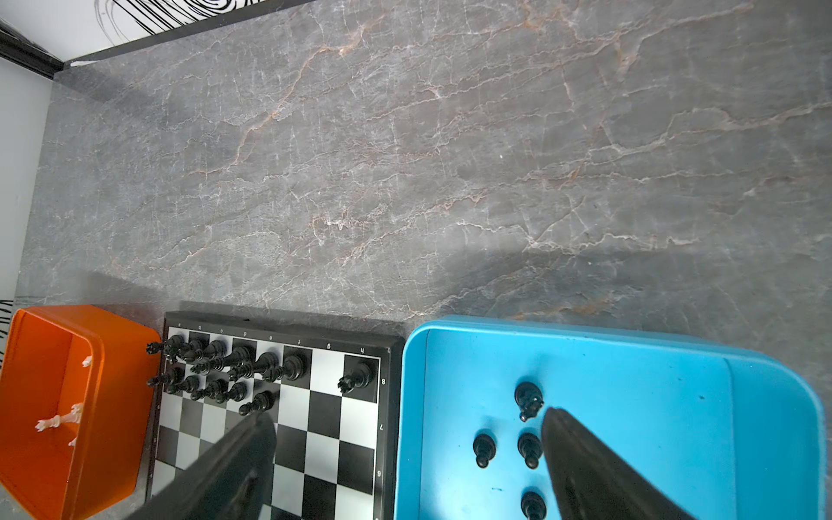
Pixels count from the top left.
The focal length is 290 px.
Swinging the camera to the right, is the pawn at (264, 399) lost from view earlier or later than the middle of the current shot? Earlier
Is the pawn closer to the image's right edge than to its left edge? No
